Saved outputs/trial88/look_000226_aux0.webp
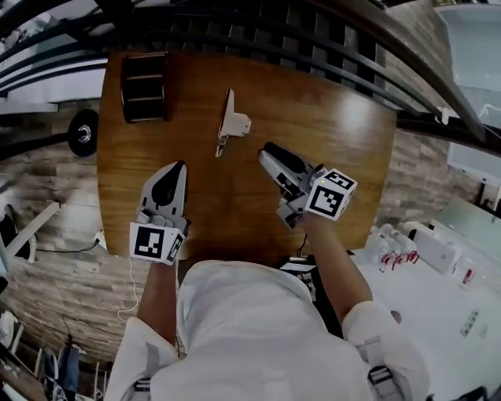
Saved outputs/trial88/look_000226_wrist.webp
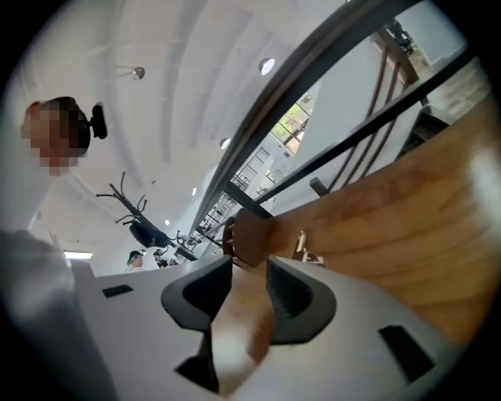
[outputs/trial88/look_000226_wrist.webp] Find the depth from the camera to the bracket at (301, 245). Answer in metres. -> It's about 0.25 meters away.
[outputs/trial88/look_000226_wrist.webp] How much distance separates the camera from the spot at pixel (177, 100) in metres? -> About 2.44 meters.
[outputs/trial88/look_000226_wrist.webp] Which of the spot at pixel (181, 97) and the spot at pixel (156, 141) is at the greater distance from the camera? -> Probably the spot at pixel (156, 141).
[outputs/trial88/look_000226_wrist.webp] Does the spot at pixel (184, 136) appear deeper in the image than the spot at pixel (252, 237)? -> yes
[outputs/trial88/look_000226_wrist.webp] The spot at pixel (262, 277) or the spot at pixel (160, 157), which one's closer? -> It looks like the spot at pixel (262, 277) is nearer.
